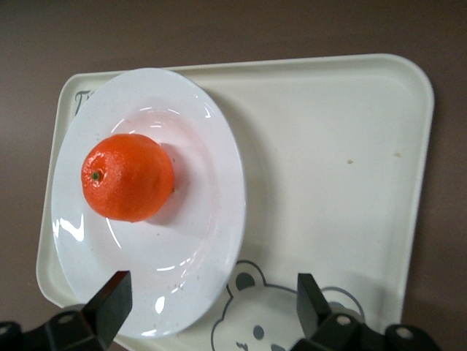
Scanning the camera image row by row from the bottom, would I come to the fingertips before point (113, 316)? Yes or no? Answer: No.
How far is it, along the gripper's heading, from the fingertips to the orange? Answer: 5.3 centimetres or so.
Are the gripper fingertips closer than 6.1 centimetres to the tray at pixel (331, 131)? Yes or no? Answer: no
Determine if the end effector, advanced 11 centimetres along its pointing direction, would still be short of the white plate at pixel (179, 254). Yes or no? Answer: no
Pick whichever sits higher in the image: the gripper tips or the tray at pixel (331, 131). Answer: In the image, the tray at pixel (331, 131) appears higher than the gripper tips.
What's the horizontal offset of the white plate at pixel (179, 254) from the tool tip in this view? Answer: Estimate: 3.9 centimetres to the left.
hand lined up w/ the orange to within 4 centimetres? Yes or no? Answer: no
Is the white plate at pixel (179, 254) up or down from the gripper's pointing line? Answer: The gripper should go down.
